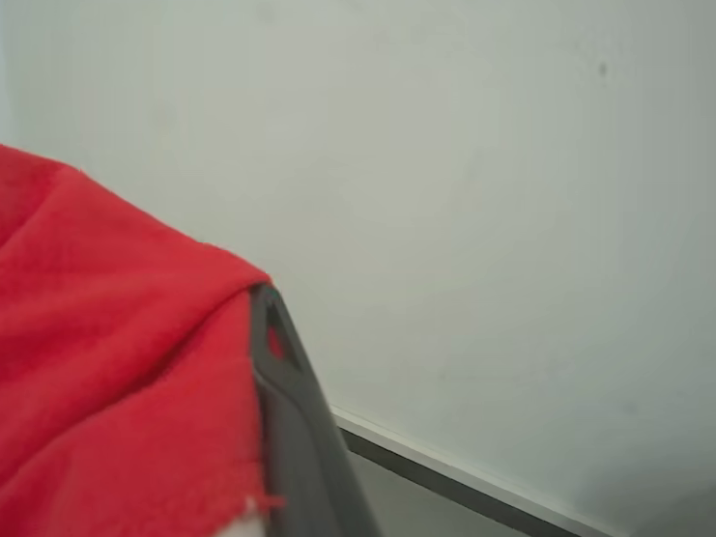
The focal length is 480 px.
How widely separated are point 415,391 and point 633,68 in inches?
17.44

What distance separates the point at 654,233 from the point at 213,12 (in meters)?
0.576

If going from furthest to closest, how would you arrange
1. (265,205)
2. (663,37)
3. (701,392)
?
(265,205)
(701,392)
(663,37)

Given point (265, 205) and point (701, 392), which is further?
point (265, 205)

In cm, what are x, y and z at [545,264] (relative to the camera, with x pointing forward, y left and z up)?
(55.3, -20.1, 0.4)

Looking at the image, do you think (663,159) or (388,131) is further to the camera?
(388,131)

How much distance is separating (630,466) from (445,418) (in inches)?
8.37

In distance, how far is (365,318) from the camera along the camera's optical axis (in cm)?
66.9

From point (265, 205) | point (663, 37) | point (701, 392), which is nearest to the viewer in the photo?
point (663, 37)

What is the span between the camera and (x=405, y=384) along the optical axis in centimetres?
67.9

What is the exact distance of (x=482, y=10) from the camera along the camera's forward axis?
493 mm

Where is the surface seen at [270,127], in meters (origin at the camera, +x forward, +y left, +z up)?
(0.629, 0.120, 0.192)

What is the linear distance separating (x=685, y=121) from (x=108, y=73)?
2.494ft

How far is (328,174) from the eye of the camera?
0.618m

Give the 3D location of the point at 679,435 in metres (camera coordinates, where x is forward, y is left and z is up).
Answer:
(0.556, -0.346, -0.182)

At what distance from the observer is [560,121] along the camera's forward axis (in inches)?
19.75

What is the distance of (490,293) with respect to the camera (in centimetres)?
58.8

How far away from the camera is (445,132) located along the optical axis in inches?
21.49

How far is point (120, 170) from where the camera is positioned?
2.533 ft

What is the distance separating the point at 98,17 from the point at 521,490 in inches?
37.00

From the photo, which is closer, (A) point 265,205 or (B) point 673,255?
(B) point 673,255

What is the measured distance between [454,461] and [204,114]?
0.622 m

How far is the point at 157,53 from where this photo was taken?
2.159 ft
